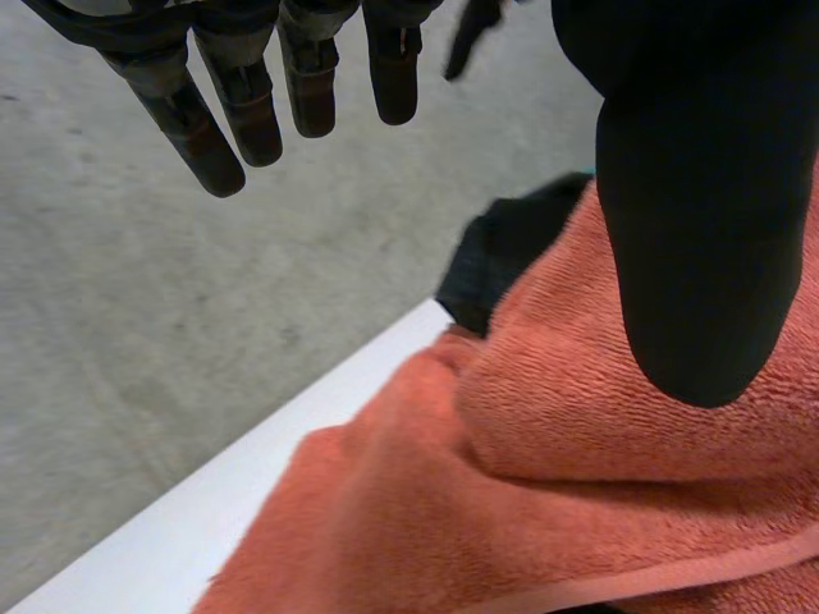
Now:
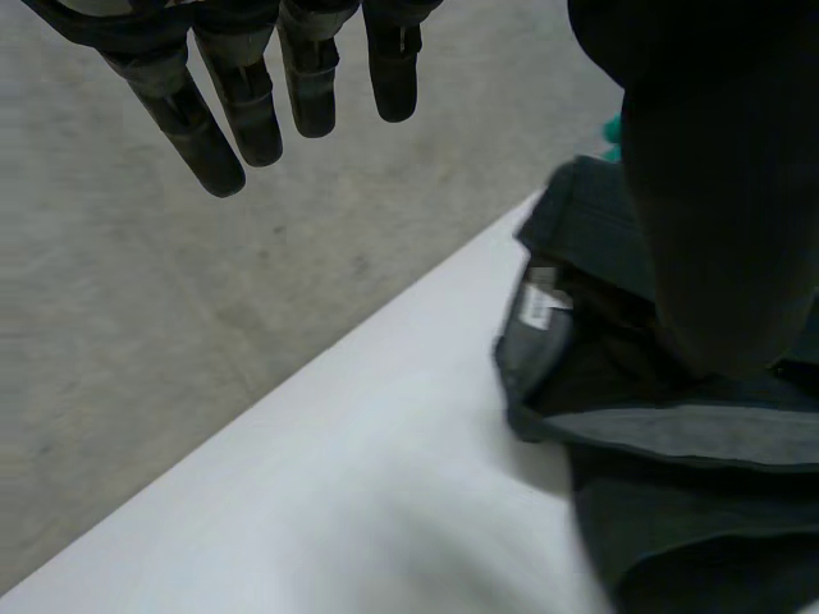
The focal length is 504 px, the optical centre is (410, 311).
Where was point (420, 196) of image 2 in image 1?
[357, 265]
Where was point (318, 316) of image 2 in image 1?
[241, 393]
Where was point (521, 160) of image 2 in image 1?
[462, 230]
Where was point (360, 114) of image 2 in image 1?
[293, 181]
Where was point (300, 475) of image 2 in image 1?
[195, 589]
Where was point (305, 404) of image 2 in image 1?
[216, 497]
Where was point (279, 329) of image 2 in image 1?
[195, 408]
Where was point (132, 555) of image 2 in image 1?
out of view
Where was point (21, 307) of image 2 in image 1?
out of view
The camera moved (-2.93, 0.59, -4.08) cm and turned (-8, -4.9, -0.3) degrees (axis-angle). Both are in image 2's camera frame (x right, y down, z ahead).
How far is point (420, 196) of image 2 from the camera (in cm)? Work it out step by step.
Same point in image 1: (357, 265)
Lens distortion: small
Without the rotation = (357, 265) rotated by (8, 4.9, 0.3) degrees = (400, 193)
Parallax in x = 400 - 420 = -20 px
Pixels from centre = 400 - 410 = -10 px
Depth = (focal length * move right - pixels from centre * move ahead) / parallax = (504 * (-2.93) - (-10) * (-4.08)) / (-20) = (-1476.72 - 40.8) / (-20) = -1517.52 / (-20) = 75.9 cm
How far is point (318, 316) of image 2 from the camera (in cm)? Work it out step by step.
Same point in image 1: (241, 393)
Lens distortion: small
Without the rotation = (241, 393) rotated by (8, 4.9, 0.3) degrees = (289, 320)
Parallax in x = 289 - 318 = -29 px
Pixels from centre = 289 - 410 = -121 px
Depth = (focal length * move right - pixels from centre * move ahead) / parallax = (504 * (-2.93) - (-121) * (-4.08)) / (-29) = (-1476.72 - 493.68) / (-29) = -1970.4 / (-29) = 67.9 cm
